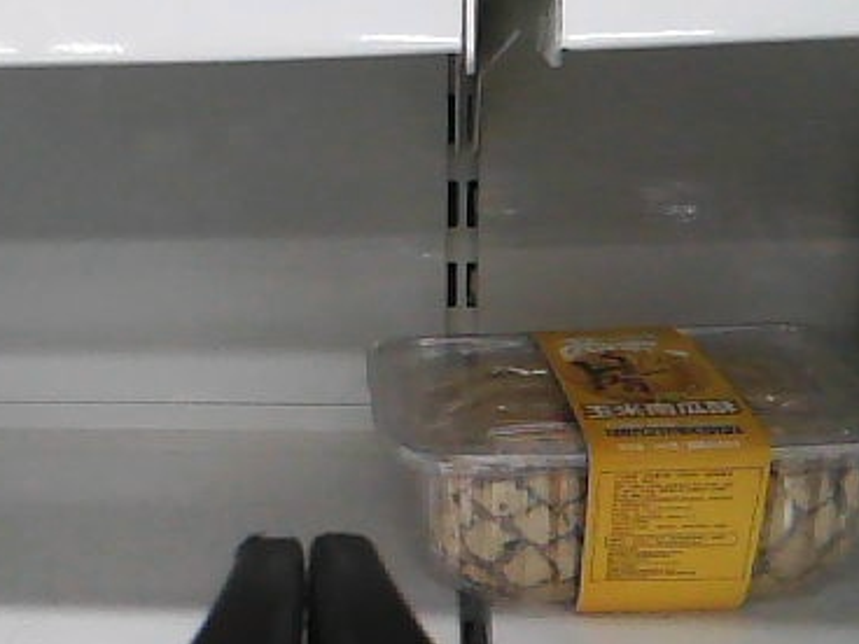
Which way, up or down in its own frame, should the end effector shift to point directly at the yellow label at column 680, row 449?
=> For pointing at the yellow label at column 680, row 449, the required vertical shift in gripper coordinates is down.
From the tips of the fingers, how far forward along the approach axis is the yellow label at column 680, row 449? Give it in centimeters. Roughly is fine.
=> Around 32 centimeters to go.
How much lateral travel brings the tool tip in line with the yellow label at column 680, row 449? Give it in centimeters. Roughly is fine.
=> Roughly 16 centimeters right for the yellow label at column 680, row 449.
